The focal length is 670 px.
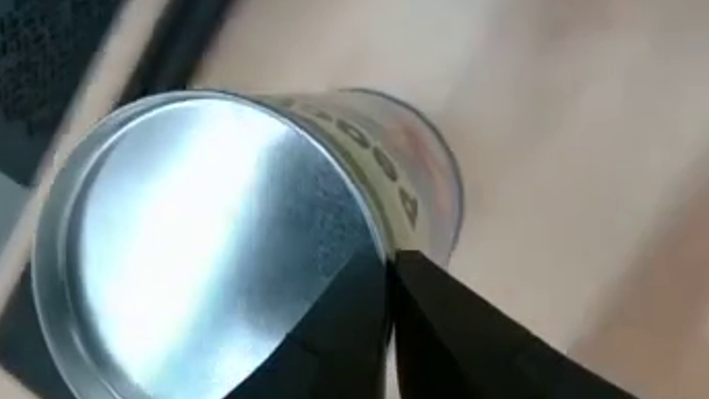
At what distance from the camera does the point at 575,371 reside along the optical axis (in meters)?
0.069

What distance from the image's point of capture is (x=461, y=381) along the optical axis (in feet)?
0.233

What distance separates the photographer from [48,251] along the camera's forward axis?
127mm

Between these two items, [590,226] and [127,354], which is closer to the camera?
[127,354]

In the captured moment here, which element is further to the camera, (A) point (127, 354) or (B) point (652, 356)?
(B) point (652, 356)

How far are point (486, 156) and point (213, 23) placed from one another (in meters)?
0.130

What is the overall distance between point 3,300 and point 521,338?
0.295 meters

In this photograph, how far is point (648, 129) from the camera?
0.845 ft

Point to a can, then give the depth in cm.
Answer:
(199, 253), 12.2 cm

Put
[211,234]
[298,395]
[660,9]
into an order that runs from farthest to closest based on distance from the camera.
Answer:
[660,9]
[211,234]
[298,395]

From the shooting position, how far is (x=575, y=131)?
0.864 feet

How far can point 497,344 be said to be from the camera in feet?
0.245

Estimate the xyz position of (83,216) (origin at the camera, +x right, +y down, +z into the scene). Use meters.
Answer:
(-0.052, 0.003, 0.127)

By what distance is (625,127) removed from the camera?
25.9cm

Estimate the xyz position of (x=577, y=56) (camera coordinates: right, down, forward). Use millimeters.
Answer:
(86, -55, 260)

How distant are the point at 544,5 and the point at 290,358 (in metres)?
0.227

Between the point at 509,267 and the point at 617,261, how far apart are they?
0.041 metres

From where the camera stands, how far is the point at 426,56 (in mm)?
273
